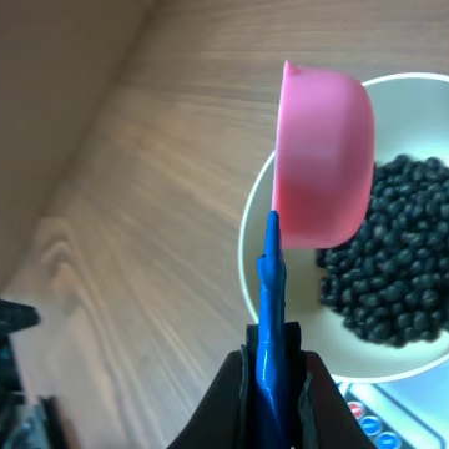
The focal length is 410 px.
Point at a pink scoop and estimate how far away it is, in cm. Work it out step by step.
Pixel: (326, 120)
Opposite edges: (276, 154), (373, 160)
Apparent span = √((373 - 276)² + (160 - 154)²) = 97 px
True span ≈ 3.5 cm
Depth = focal length × true span / apparent span = 410 × 3.5 / 97 = 14.8 cm
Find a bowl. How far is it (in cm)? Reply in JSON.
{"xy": [443, 119], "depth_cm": 22.7}
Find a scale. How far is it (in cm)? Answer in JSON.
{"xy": [420, 412], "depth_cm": 23.6}
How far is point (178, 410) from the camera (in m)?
0.396
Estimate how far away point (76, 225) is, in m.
0.703
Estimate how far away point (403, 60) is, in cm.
35.7
